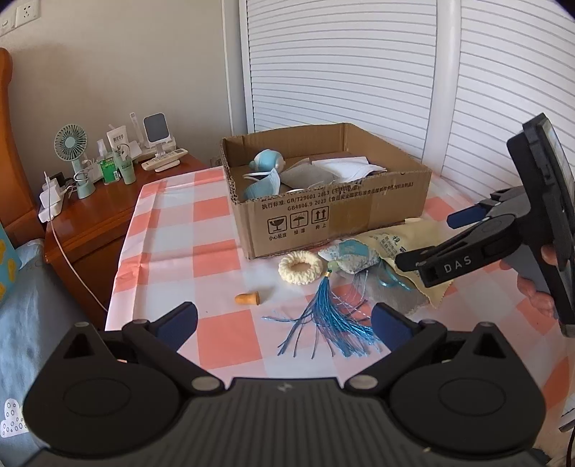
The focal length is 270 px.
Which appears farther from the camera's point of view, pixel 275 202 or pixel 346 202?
pixel 346 202

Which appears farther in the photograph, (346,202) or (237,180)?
(237,180)

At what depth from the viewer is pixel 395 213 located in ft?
1.058

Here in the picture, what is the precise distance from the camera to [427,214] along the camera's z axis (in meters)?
0.354

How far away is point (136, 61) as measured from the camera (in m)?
0.639

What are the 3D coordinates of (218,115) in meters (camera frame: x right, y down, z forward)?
(-0.262, -0.491, 0.953)

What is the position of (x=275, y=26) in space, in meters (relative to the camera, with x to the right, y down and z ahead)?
(-0.029, -0.683, 0.657)

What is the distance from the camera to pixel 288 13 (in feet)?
1.951

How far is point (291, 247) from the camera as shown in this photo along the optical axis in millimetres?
302

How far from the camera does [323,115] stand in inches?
28.32

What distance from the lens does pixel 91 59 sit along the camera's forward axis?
1.735 feet

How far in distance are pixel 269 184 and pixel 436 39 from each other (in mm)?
441

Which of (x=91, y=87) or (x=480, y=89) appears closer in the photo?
(x=480, y=89)

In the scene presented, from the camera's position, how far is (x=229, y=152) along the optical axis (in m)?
0.450

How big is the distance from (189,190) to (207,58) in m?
0.696

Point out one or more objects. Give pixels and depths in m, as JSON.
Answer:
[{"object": "cardboard box", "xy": [323, 219], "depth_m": 0.292}, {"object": "checked cloth", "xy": [216, 230], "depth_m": 0.347}]

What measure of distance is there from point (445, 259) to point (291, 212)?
15.7 centimetres

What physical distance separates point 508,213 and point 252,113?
0.992 metres
